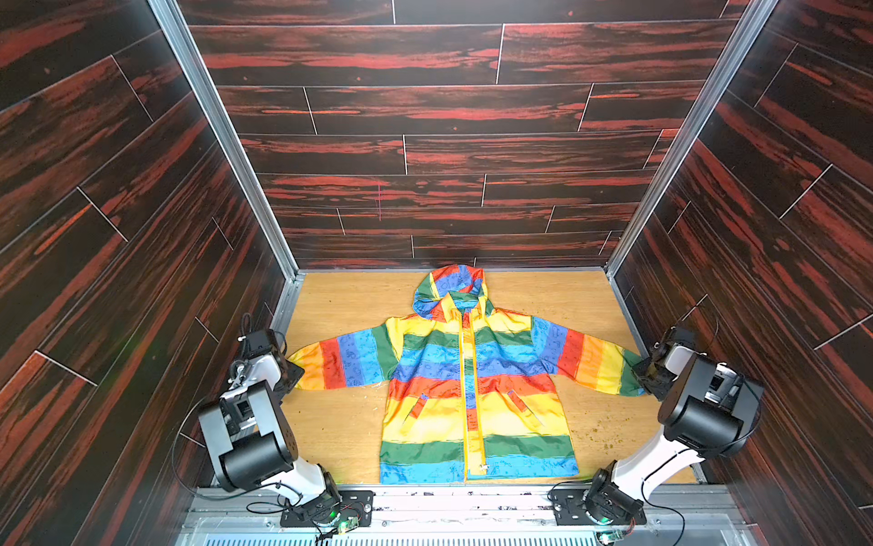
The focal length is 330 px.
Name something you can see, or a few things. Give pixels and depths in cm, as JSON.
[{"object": "rainbow striped zip jacket", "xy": [466, 384], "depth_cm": 94.4}]
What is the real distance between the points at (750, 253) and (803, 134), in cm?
22.3
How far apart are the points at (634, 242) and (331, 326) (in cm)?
104.8
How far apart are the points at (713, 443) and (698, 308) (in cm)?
49.2
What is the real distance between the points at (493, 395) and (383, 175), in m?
0.692
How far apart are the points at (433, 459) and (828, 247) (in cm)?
86.2
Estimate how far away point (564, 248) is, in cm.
118.5
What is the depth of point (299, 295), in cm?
116.8
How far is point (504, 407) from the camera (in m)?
0.897
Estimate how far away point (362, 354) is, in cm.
100.4
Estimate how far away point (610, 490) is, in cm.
65.2
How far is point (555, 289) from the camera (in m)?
1.170
